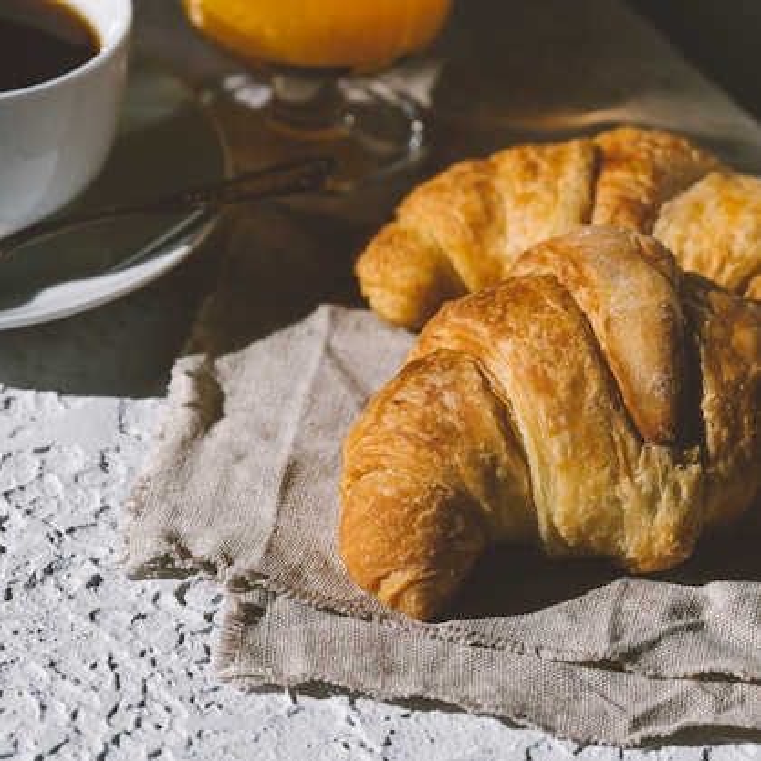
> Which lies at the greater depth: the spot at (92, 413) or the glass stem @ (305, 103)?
It's the glass stem @ (305, 103).
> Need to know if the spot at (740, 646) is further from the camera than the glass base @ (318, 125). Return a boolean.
False
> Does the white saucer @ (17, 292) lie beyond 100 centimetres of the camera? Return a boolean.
False
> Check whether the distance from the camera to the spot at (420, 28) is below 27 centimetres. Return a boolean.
False
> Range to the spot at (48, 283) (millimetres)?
Depth: 609 millimetres.
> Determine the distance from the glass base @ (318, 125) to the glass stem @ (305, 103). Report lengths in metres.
Somewhere around 0.008 metres.
